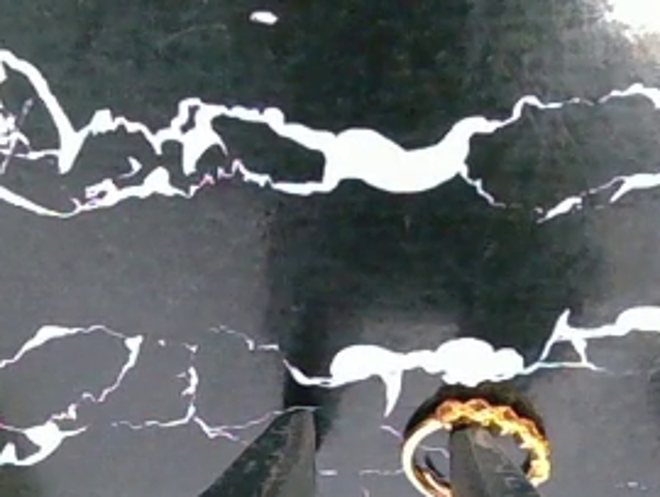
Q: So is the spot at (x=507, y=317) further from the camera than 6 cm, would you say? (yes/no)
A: yes
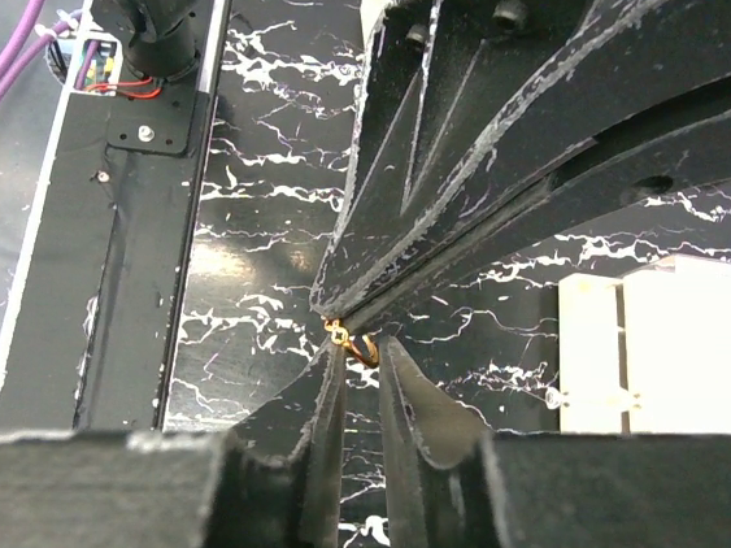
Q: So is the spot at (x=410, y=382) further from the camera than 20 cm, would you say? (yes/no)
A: no
